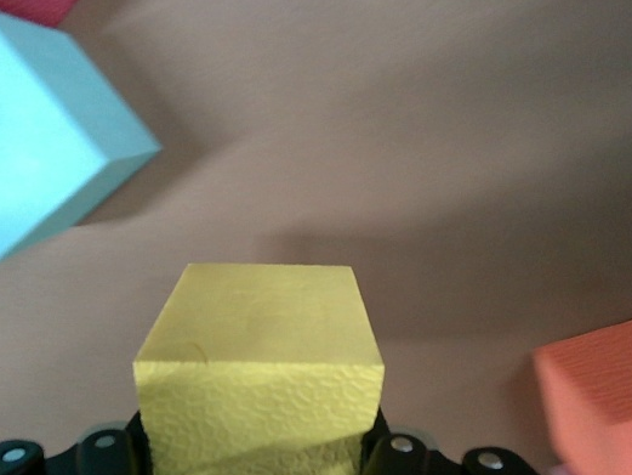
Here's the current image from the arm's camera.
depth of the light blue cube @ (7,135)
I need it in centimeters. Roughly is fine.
15
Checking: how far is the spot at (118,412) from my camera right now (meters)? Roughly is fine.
0.24
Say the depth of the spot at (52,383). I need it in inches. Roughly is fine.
9
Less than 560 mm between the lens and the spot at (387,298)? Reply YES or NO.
YES
